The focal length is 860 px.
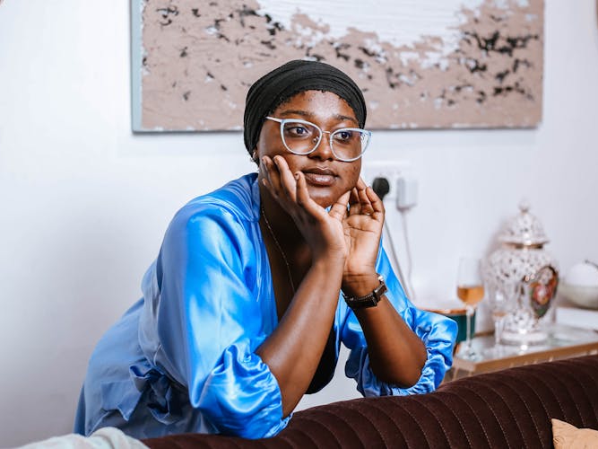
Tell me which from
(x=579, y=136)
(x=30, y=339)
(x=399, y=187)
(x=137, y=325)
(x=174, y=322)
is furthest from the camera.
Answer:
(x=579, y=136)

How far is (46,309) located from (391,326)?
32.4 inches

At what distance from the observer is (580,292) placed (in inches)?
105

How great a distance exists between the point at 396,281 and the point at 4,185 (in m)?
0.84

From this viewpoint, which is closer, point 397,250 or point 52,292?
point 52,292

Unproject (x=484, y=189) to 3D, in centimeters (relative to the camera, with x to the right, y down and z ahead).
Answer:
(58, -11, 265)

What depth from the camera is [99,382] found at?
5.01 ft

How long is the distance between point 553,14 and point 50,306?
185 cm

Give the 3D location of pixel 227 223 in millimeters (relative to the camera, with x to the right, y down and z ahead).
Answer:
(-113, -2, 1347)

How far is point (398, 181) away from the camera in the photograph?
2404mm

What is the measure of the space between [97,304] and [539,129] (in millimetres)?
1574

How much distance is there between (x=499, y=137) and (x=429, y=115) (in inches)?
13.8

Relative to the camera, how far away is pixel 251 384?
1.21 metres

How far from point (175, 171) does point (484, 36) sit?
1.09 metres

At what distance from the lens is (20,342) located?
1845 mm

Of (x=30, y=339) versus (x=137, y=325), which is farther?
(x=30, y=339)

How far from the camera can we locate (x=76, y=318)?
1.92m

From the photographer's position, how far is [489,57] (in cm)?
257

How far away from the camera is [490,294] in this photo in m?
2.53

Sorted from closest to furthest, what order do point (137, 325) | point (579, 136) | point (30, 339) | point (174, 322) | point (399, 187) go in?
point (174, 322), point (137, 325), point (30, 339), point (399, 187), point (579, 136)

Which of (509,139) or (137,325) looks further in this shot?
(509,139)

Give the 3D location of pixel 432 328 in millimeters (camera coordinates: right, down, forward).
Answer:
(252, 195, 1610)

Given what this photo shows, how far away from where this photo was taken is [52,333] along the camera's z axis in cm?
189
